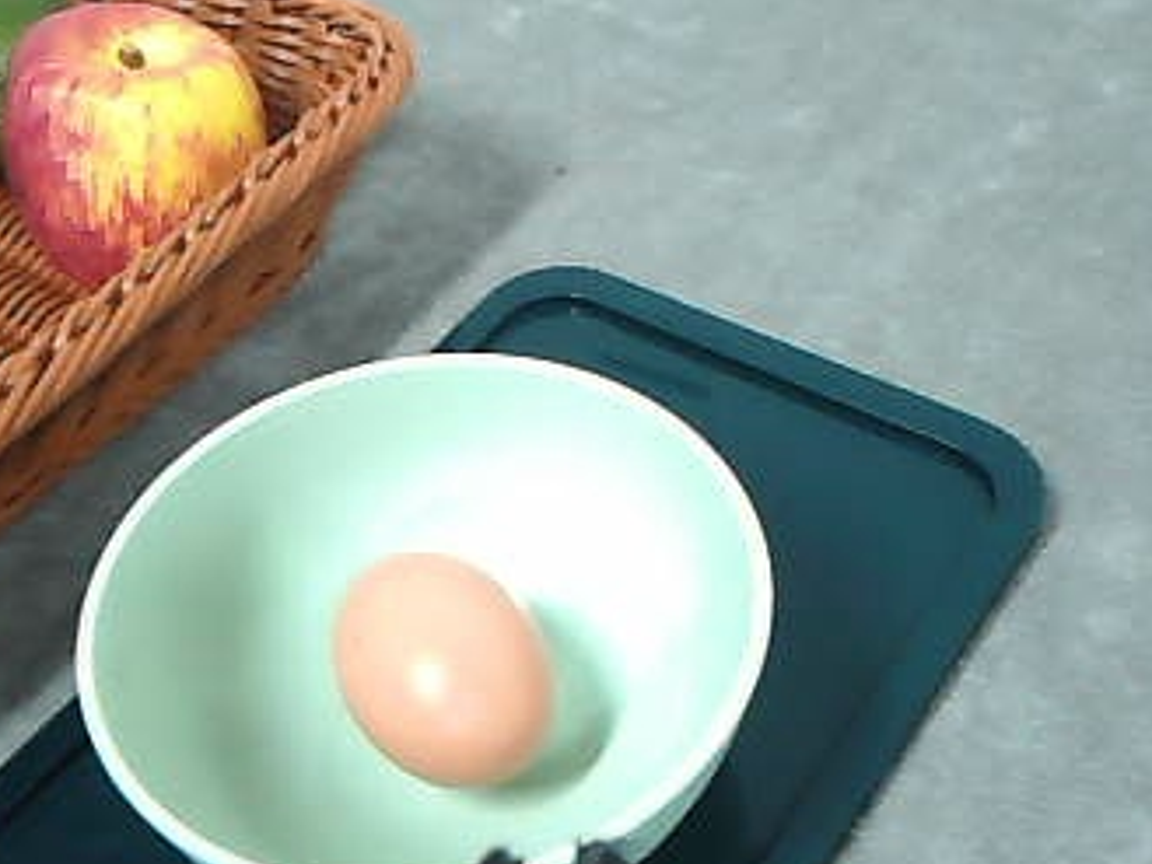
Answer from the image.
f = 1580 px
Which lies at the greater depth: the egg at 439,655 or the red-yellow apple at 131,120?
Farther: the red-yellow apple
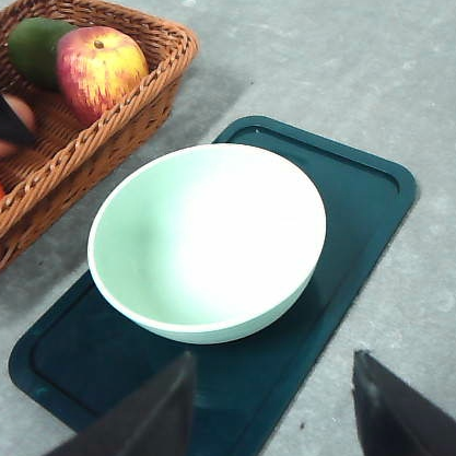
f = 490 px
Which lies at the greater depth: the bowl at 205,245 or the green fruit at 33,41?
Farther: the green fruit
